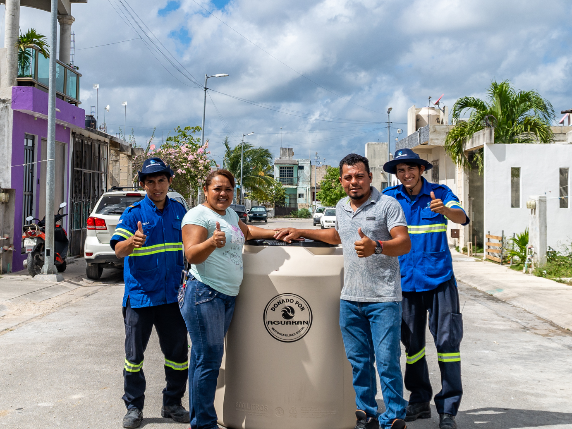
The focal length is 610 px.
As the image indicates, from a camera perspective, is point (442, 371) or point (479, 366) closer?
point (442, 371)

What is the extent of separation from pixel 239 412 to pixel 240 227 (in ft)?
4.02

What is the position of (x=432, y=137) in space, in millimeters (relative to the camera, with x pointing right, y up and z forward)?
(5395, 2823, 22222)

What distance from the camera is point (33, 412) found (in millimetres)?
4410

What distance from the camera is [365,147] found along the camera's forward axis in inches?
2182

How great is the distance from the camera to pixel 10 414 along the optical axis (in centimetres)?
436

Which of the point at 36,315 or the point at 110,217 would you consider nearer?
the point at 36,315

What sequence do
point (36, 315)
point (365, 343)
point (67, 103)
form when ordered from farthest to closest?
point (67, 103), point (36, 315), point (365, 343)

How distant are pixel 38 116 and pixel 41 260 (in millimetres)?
3452

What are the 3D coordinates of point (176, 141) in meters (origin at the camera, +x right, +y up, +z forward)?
(-5.03, 3.38, 28.21)

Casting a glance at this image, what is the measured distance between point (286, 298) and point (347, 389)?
745 mm

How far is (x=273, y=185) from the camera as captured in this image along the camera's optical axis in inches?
2376

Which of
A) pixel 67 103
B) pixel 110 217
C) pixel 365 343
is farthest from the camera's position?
pixel 67 103

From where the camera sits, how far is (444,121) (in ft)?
95.4

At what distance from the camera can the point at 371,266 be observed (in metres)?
3.73

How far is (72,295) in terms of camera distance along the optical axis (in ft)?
34.1

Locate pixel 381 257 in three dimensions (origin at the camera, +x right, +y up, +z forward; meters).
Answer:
(0.60, -0.27, 3.75)

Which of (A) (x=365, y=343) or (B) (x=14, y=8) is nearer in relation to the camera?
(A) (x=365, y=343)

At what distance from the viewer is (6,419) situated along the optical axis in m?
4.25

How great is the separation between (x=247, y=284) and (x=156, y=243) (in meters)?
0.75

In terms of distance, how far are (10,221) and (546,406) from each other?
11.1 m

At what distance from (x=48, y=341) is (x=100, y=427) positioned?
10.0 ft

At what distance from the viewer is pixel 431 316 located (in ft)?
13.9
